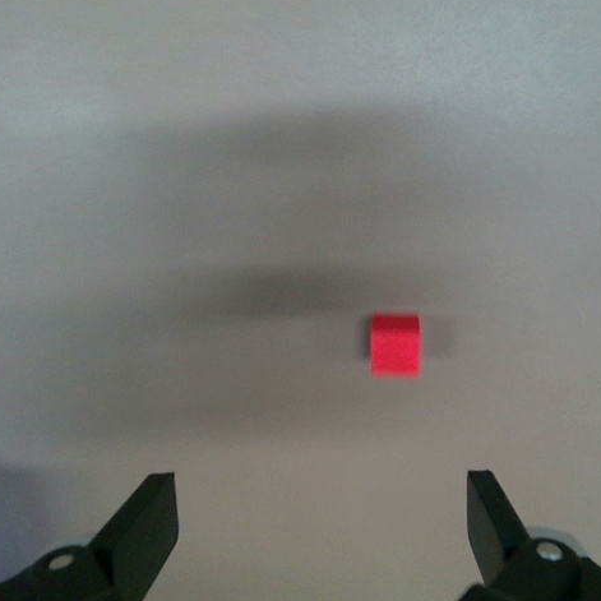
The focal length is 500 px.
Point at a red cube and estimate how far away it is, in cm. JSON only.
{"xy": [396, 332], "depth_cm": 36.0}
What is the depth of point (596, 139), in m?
0.323
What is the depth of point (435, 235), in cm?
35.6
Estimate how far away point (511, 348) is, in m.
0.383
